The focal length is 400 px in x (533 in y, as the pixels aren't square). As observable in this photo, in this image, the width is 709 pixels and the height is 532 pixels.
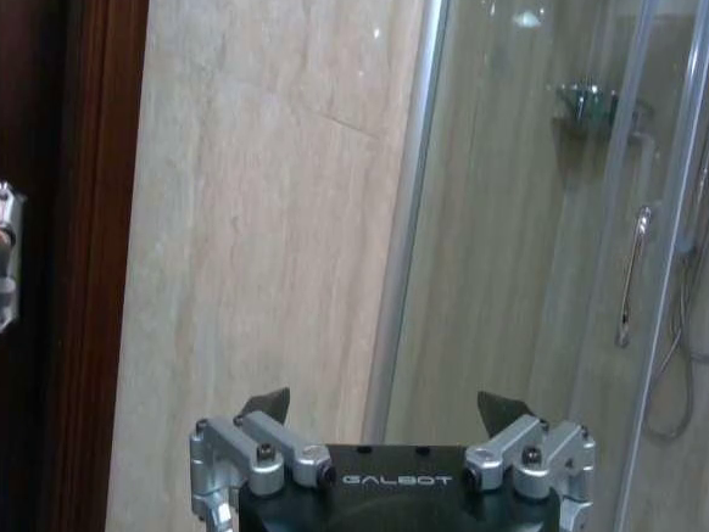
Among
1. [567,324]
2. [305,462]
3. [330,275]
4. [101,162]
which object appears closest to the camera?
[305,462]

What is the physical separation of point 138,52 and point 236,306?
282mm

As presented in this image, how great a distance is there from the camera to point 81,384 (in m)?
0.485

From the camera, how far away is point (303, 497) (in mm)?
121

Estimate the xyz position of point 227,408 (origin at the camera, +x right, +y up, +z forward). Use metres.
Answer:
(-0.197, -0.166, 0.620)

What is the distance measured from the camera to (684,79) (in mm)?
512

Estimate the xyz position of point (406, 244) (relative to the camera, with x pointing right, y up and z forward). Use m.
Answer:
(0.104, 0.033, 0.782)

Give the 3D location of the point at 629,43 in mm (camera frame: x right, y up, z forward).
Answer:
(389, 236, 546)

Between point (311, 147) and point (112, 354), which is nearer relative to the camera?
point (112, 354)

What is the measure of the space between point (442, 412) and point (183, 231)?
0.489 m

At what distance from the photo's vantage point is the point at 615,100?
55.5cm

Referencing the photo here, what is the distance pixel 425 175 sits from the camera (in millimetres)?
782

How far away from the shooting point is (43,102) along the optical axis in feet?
1.609

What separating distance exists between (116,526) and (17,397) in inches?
6.95

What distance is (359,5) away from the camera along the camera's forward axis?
68.4 centimetres

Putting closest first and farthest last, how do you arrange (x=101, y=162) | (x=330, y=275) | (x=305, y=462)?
(x=305, y=462)
(x=101, y=162)
(x=330, y=275)

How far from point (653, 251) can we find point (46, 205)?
792 mm

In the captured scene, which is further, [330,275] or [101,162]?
[330,275]

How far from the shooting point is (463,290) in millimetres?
706

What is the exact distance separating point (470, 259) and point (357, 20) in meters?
0.371

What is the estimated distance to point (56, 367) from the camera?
0.483m

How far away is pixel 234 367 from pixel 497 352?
1.404 feet

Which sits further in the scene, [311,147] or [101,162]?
[311,147]
